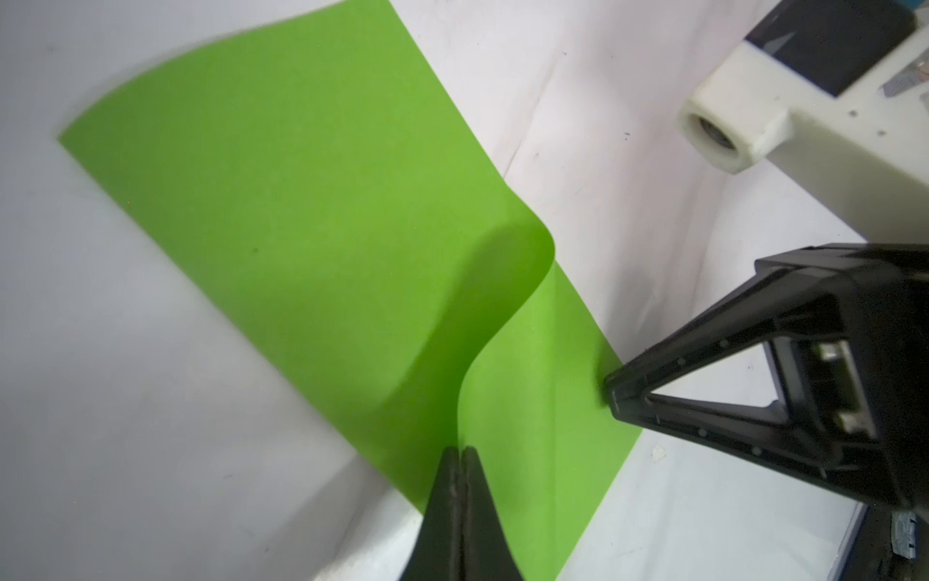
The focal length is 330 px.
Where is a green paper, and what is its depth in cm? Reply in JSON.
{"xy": [292, 156], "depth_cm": 9.6}
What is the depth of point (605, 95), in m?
0.153
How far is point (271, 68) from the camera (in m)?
0.095
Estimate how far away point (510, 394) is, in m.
0.108
